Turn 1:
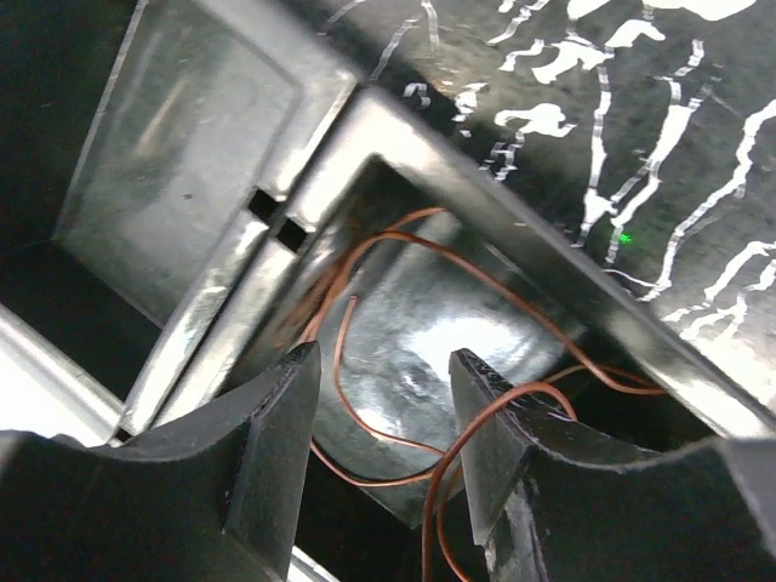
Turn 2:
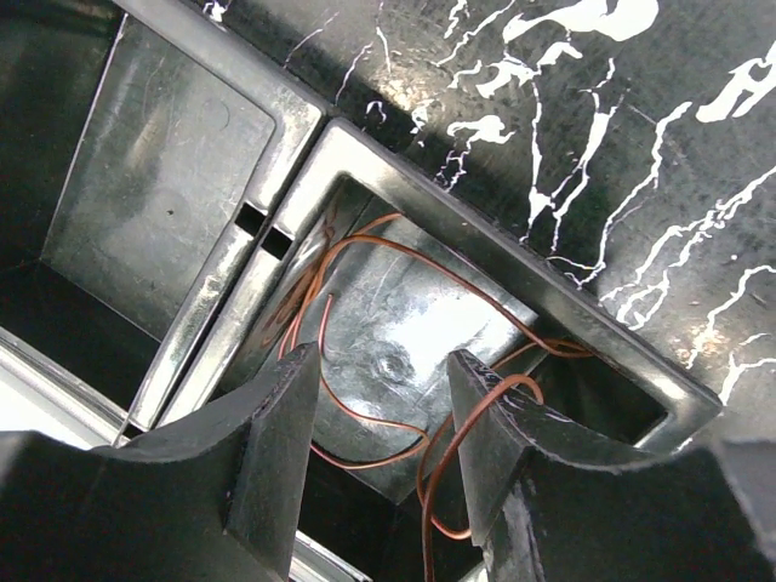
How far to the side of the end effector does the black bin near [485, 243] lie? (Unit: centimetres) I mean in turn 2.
2.5 centimetres right.
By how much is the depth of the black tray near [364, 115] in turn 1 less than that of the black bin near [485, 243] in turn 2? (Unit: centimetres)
2.2 centimetres.
